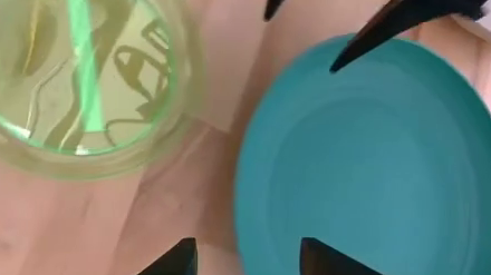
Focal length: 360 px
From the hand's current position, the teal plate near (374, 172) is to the right.
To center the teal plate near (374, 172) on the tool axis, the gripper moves 0.12 m right and 0.03 m down.
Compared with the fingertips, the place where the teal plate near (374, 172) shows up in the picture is higher.
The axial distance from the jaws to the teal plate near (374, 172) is 0.18 m.
